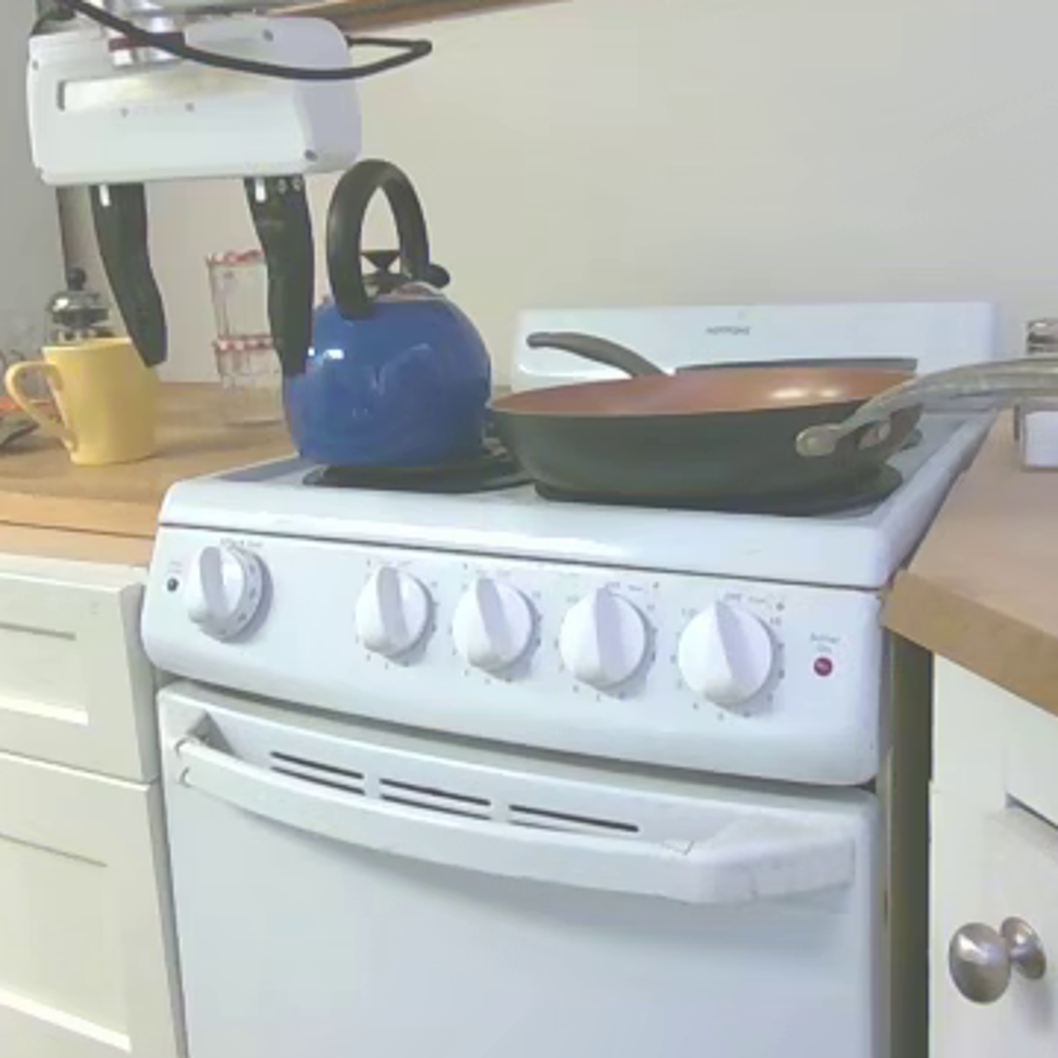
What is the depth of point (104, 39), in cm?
58.3
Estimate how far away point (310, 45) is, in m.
0.531
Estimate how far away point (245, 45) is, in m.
0.540
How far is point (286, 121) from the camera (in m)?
0.540
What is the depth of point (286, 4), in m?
0.538
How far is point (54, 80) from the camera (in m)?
0.606
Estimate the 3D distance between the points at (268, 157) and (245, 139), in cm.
1.6
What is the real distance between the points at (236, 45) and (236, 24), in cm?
1.4
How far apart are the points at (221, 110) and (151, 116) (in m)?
0.047
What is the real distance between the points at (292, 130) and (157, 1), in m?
0.085
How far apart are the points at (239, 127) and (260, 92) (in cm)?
2.1
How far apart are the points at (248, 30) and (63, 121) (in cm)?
14.3
